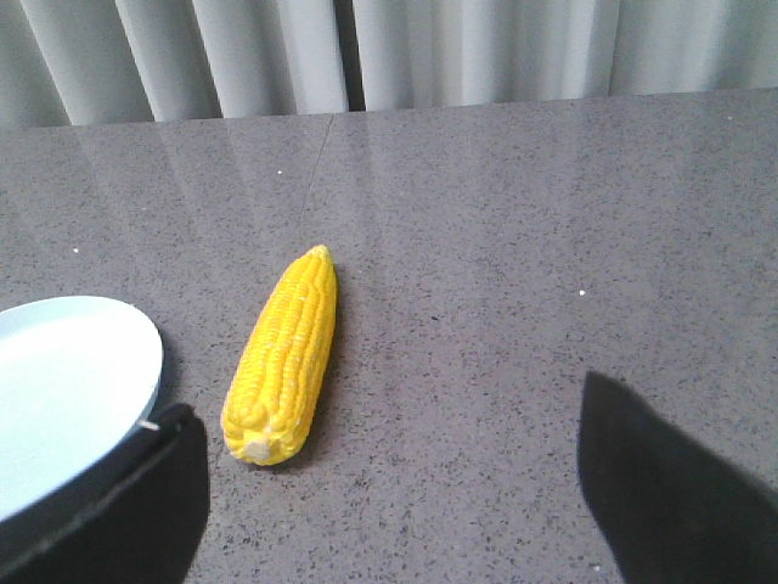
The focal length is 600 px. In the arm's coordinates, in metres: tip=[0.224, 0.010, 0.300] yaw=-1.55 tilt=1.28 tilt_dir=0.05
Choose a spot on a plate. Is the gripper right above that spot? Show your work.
Plate: pixel (79, 355)
Going straight down, the gripper lands: below the image
Offset right in the image ≈ -0.236 m
Offset up in the image ≈ 0.225 m
Image right, in the arm's axes = (cos(yaw), sin(yaw)) = (cos(-1.55), sin(-1.55)) = (0.021, -1.000)
Image up, in the arm's axes = (-sin(yaw), cos(yaw)) = (1.000, 0.021)
Move = offset right × image right + offset up × image up = -0.236 × (0.021, -1.000) + 0.225 × (1.000, 0.021) = (0.220, 0.241) m
New position = tip + move = (0.224, 0.010) + (0.220, 0.241) = (0.444, 0.251) m
Length of the move = √(0.220² + 0.241²) = 0.326 m
Lined up (within 0.02 m)? 0.326 ≥ 0.02, so no
